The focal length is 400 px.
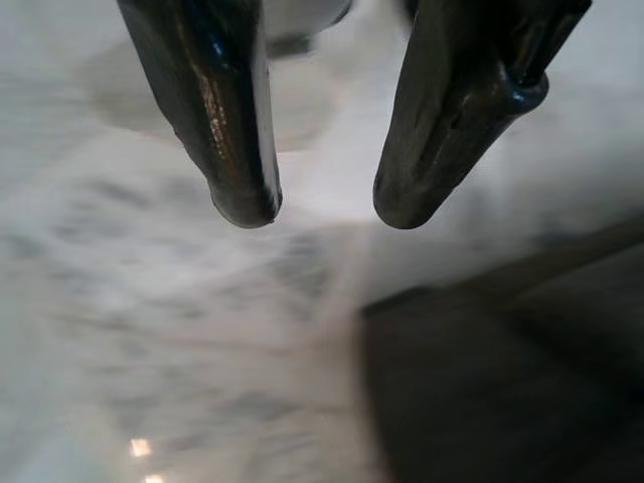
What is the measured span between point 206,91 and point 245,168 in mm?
17

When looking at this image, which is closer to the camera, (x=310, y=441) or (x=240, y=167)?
(x=240, y=167)

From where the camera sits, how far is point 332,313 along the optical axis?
702 millimetres

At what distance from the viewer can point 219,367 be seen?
682 millimetres

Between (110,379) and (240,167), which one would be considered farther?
(110,379)

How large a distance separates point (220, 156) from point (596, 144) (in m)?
0.896

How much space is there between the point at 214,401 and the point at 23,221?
1.432ft

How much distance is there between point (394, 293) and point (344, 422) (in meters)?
0.259

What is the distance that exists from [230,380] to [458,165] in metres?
0.696

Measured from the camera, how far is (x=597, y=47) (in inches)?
28.57

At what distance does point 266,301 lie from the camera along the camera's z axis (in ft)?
2.216

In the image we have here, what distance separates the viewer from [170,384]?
26.58 inches

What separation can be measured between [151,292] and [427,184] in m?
0.656

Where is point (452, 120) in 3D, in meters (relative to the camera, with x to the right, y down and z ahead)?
(0.020, -0.019, 0.062)

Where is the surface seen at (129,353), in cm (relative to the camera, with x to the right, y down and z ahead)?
(-32.8, 19.2, 66.4)

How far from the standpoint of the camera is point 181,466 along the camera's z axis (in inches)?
27.40

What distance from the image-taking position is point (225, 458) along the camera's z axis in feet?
2.319

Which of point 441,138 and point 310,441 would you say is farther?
point 310,441

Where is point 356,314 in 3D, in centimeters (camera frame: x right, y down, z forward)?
(5.6, 13.4, 71.2)

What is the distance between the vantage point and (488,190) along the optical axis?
729 millimetres

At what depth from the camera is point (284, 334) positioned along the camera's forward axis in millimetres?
691
